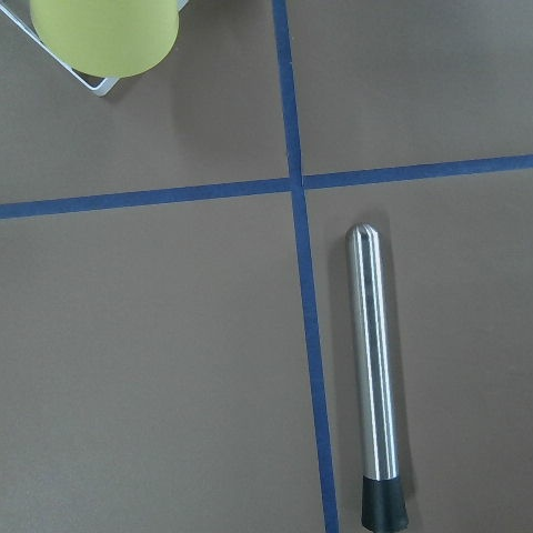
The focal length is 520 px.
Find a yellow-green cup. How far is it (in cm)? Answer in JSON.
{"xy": [103, 38], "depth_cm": 26.3}
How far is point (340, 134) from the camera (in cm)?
36.6
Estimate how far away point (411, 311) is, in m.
0.372
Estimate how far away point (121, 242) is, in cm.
36.0
